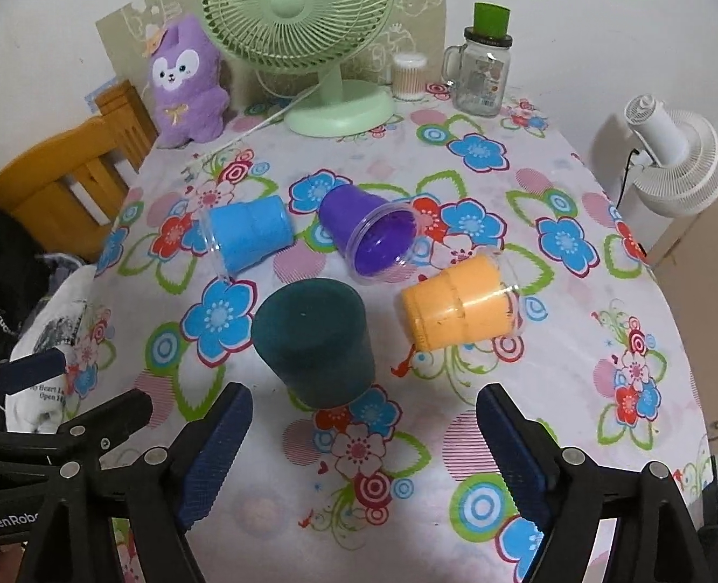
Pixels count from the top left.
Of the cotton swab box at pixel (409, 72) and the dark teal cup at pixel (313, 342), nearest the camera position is the dark teal cup.
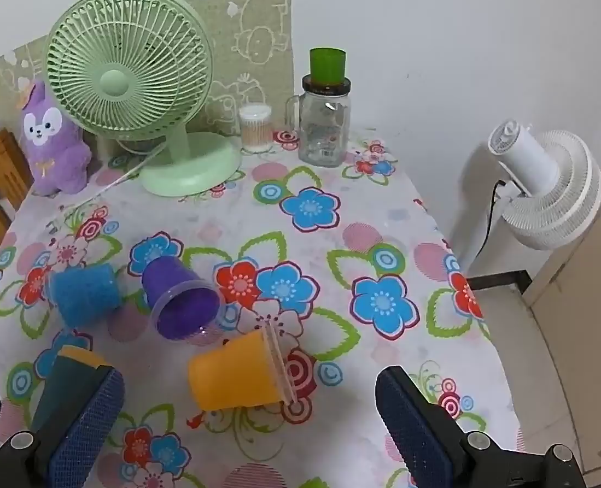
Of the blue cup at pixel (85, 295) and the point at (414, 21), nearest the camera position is the blue cup at pixel (85, 295).
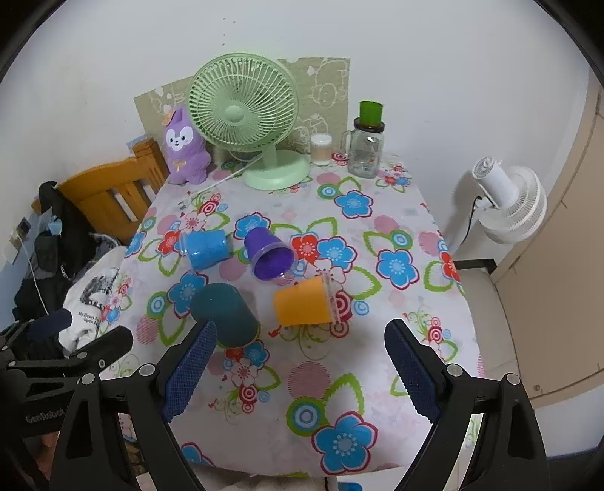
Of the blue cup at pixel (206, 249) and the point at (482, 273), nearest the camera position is the blue cup at pixel (206, 249).
